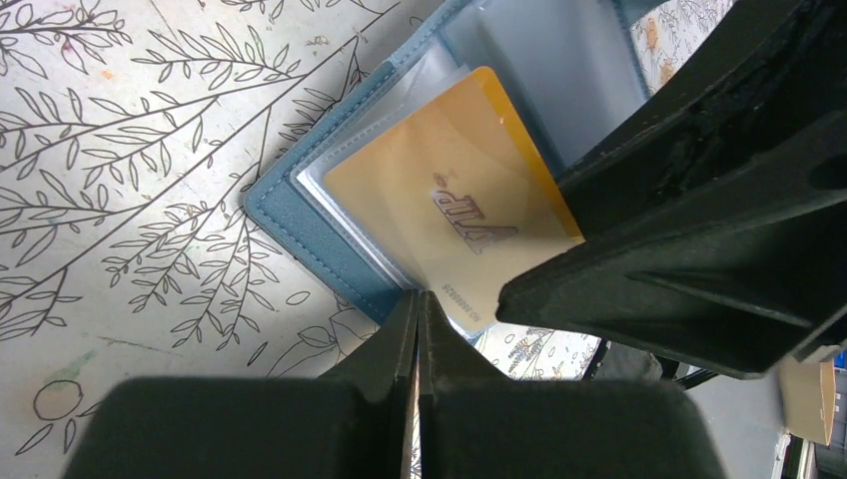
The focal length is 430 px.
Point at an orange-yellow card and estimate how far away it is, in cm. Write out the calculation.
Pixel: (445, 189)
Endpoints: (393, 259), (539, 156)
Span in pixels = √((539 - 393)² + (259 - 156)²) = 179 px
Real span ≈ 5.5 cm
Depth = focal length · real span / span in pixels = 430 · 5.5 / 179 = 13.2 cm
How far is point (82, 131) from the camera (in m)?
0.093
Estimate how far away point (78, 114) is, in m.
0.092
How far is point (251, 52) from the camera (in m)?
0.116
